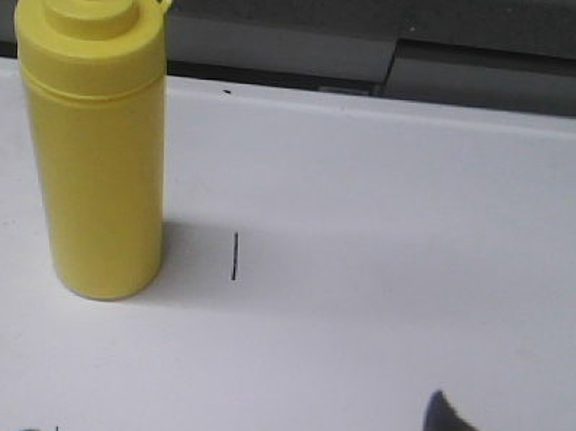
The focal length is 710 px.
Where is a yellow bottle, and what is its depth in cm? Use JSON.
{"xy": [87, 23], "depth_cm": 27.6}
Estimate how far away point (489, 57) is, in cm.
51.0
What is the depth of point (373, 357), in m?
0.398
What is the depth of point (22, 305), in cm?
39.7
